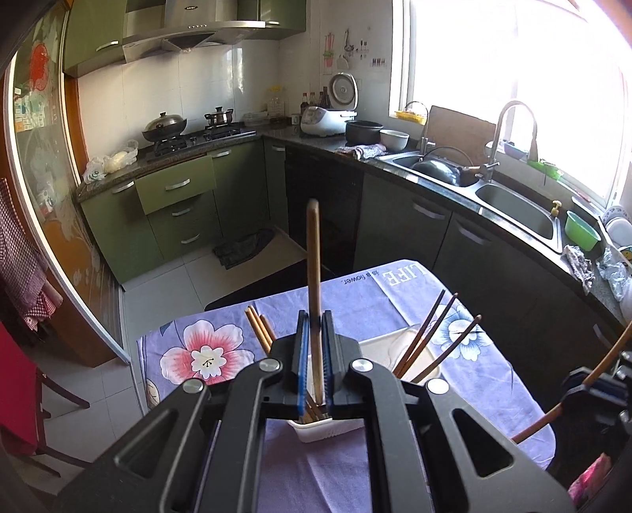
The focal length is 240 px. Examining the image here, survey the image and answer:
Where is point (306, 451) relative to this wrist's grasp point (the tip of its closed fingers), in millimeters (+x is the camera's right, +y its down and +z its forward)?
(-9, 221, 119)

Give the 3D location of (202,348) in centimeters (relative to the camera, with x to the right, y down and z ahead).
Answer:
(-19.4, 15.5, 37.0)

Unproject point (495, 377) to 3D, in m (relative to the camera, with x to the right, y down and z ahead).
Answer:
(0.328, 0.212, 0.306)

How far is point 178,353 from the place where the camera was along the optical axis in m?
0.36

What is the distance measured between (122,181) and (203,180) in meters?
0.52

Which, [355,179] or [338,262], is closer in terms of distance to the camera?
[355,179]

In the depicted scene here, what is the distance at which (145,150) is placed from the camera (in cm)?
137.0

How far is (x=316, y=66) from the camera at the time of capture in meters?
1.43

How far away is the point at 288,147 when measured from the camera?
1.28 m

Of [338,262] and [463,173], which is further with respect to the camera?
[338,262]

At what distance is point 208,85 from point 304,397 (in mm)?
2157

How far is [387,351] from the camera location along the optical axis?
0.23m

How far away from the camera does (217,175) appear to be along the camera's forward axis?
141.2cm

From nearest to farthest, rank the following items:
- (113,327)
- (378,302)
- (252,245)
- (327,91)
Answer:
(378,302) < (113,327) < (327,91) < (252,245)

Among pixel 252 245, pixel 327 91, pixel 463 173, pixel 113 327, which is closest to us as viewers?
pixel 463 173

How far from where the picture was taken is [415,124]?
3.849 feet

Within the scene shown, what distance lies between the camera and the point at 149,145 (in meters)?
1.42

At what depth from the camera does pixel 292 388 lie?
0.07m

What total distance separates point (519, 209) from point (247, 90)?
83.46 inches

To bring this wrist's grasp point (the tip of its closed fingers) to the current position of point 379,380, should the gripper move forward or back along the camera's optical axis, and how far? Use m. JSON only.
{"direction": "back", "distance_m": 0.060}

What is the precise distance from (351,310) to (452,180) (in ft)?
2.56

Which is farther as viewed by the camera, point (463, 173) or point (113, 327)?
point (113, 327)

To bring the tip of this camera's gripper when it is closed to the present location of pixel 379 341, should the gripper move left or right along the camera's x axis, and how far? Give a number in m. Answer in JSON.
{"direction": "right", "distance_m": 0.065}

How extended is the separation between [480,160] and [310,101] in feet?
4.17

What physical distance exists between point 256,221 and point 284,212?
0.29 metres

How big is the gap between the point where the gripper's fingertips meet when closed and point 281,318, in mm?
311

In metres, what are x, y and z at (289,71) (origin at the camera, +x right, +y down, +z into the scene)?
(-0.209, -1.622, 1.625)
